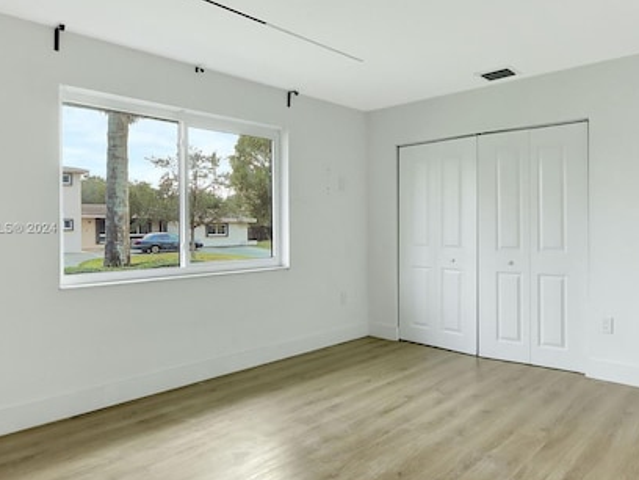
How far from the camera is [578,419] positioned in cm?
301

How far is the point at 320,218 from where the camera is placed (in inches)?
196

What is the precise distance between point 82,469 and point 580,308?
370 cm

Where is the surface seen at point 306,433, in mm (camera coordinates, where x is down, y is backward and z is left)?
(1170, -2962, 70)

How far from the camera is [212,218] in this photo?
4273 millimetres

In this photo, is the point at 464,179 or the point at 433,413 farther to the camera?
the point at 464,179

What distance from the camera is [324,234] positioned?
503cm

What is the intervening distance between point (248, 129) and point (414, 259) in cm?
218

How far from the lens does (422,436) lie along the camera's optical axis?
2.86 metres

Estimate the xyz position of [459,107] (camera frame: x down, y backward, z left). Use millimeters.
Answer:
(-1316, -4642, -1399)

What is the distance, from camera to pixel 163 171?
13.0ft

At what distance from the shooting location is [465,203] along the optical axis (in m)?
4.66

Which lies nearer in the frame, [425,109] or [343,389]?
[343,389]

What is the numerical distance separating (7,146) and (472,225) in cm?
375

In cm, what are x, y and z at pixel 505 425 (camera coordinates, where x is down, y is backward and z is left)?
(116, -296, -117)

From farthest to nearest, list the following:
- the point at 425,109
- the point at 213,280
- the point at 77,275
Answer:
the point at 425,109 → the point at 213,280 → the point at 77,275

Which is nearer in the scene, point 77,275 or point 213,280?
point 77,275

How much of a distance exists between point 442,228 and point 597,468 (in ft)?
9.11

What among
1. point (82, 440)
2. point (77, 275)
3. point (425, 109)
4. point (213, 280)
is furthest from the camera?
point (425, 109)

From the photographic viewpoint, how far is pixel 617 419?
2980 millimetres

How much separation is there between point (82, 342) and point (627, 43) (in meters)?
4.32

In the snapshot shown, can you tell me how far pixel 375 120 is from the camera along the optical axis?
17.8ft

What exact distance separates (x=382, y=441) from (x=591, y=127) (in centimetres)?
294
